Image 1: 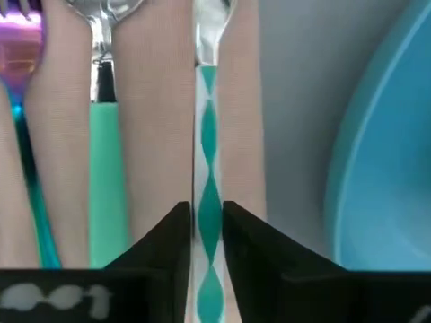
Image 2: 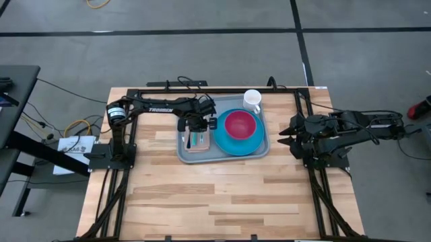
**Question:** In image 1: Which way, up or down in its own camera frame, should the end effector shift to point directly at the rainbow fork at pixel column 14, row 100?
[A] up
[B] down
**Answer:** A

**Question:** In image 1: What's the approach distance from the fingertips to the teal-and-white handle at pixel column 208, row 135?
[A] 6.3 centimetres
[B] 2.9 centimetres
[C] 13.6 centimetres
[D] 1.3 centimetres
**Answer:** B

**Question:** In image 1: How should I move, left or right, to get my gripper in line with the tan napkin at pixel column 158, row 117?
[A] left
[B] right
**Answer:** A

